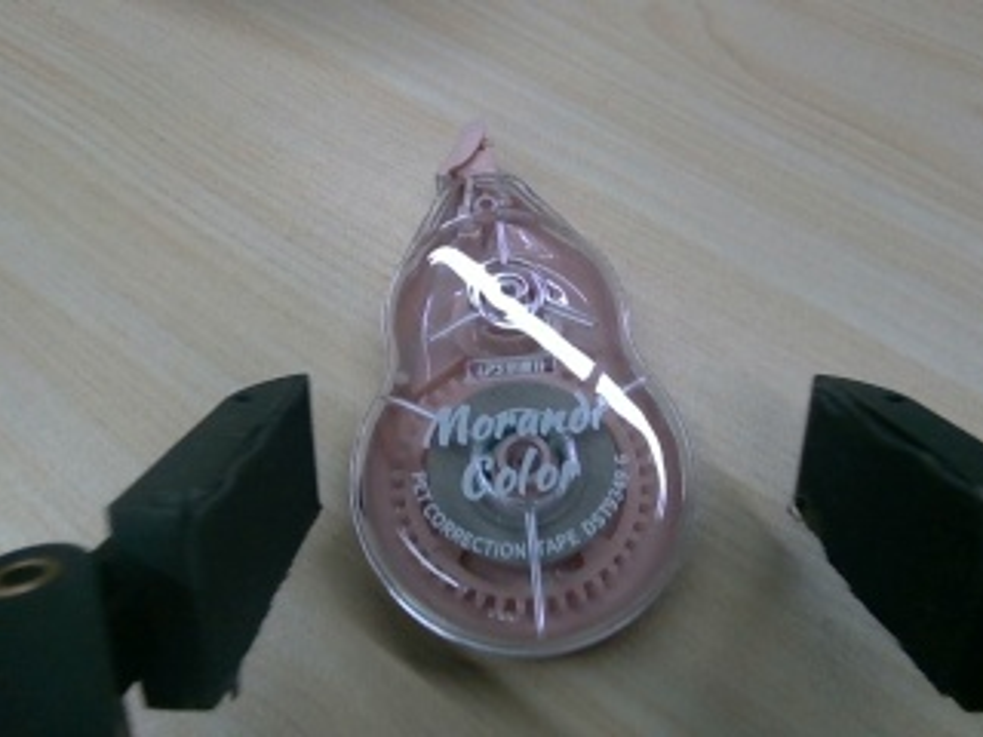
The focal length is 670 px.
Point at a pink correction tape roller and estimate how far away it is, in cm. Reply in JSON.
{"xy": [520, 459], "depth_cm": 10.1}
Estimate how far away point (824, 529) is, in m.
0.087
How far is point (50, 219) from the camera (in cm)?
13.4
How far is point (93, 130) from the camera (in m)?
0.144
